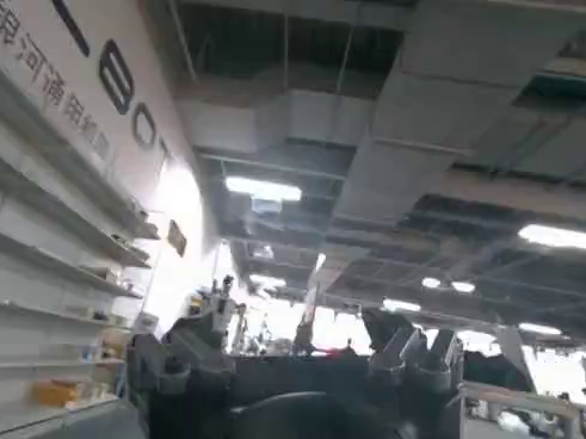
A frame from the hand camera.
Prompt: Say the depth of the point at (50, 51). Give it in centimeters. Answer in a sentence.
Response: The depth is 226cm.

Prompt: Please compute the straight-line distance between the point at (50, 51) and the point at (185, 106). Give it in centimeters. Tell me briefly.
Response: Best guess: 233cm.

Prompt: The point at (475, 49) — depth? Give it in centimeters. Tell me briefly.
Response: Somewhere near 289cm.

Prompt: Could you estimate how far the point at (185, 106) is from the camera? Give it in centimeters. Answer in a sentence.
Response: It's about 455cm away.

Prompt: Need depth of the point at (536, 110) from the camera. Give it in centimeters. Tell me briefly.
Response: Roughly 392cm from the viewpoint.

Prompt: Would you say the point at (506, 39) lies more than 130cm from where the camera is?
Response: Yes

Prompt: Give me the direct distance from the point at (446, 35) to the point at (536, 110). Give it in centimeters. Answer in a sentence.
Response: They're about 169cm apart.

